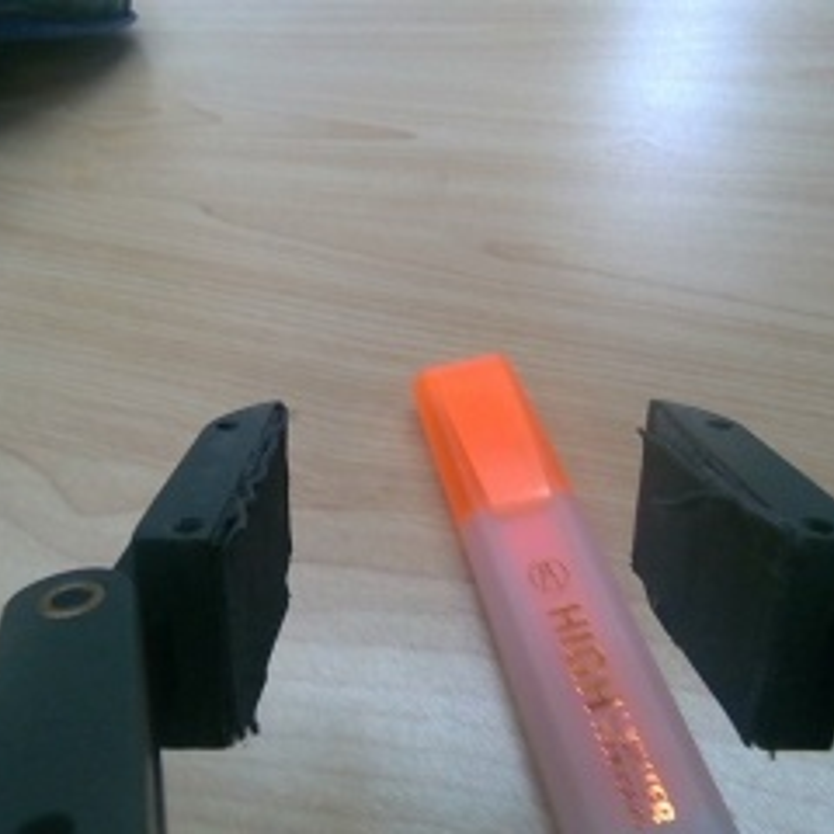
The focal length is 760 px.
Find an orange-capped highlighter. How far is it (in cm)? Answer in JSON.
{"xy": [620, 766], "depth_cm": 11.9}
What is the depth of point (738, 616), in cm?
7.7
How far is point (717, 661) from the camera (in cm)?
8.1
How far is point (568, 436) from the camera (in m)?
0.176
